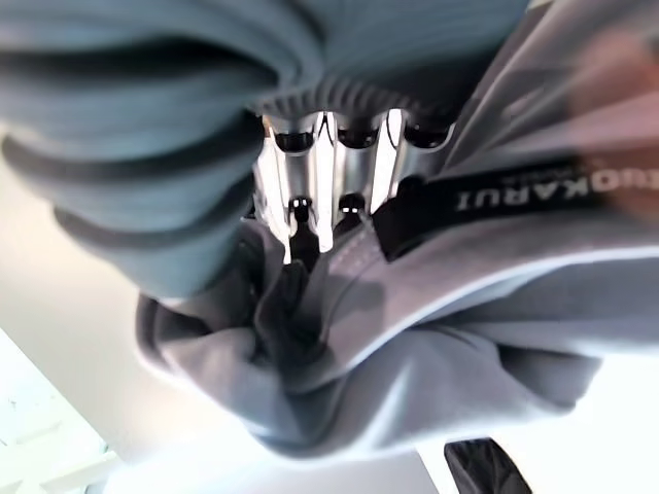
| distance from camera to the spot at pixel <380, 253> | 8.1 cm. |
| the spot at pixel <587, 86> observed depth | 8.9 cm. |
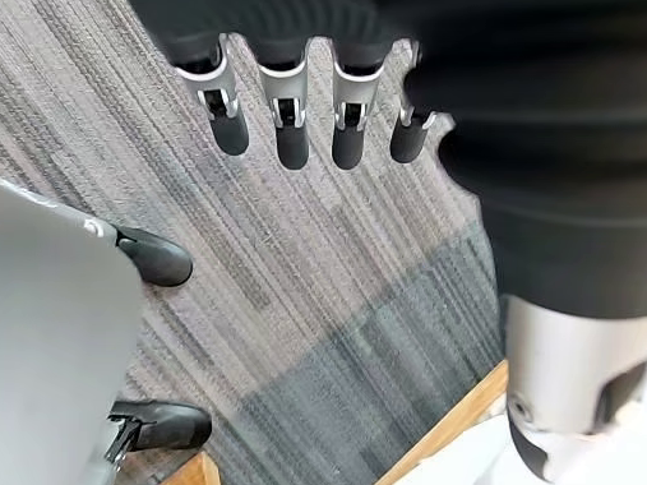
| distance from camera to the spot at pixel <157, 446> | 56.0 cm. |
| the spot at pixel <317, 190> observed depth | 65.5 cm. |
